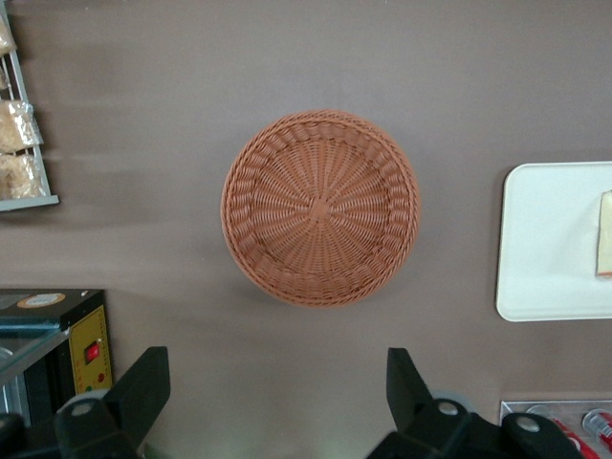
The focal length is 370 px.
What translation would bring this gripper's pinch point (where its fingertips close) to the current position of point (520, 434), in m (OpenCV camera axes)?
(0.065, -0.003, -0.072)

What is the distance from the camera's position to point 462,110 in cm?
57.1

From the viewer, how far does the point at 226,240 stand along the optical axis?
55.4 cm

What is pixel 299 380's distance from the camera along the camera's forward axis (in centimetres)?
65.7

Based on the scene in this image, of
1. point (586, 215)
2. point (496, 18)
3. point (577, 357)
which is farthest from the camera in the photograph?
point (577, 357)

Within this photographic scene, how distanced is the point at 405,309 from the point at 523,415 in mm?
550

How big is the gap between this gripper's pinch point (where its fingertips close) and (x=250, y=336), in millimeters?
501

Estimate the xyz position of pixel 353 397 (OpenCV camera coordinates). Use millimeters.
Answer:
(80, 292, 664)

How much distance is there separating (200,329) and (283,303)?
0.497 feet

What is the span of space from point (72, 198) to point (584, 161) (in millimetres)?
823

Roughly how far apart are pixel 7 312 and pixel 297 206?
446 millimetres

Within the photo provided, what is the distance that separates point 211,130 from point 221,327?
32.8 cm

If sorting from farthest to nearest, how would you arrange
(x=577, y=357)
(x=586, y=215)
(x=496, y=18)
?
(x=577, y=357) > (x=586, y=215) > (x=496, y=18)

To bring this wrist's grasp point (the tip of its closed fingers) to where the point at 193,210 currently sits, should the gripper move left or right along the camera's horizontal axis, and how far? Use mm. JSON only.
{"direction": "left", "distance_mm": 174}

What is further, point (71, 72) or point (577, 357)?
point (577, 357)

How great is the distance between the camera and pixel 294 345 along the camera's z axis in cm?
64.5

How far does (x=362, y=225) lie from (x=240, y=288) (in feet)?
0.75

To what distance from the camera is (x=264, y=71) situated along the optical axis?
0.56 m

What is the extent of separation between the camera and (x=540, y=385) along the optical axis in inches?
26.00

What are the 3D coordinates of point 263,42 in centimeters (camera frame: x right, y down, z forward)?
(-6.8, -28.7, 55.2)

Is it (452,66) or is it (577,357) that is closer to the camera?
(452,66)

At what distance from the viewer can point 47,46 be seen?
0.55 metres

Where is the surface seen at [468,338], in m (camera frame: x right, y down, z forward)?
(0.278, 0.180, 0.643)

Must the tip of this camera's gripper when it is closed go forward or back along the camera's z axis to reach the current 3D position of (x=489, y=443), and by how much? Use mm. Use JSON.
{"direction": "back", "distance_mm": 66}

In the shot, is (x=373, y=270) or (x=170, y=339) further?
(x=170, y=339)

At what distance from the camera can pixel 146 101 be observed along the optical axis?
56.7 centimetres

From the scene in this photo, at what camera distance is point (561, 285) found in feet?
2.05
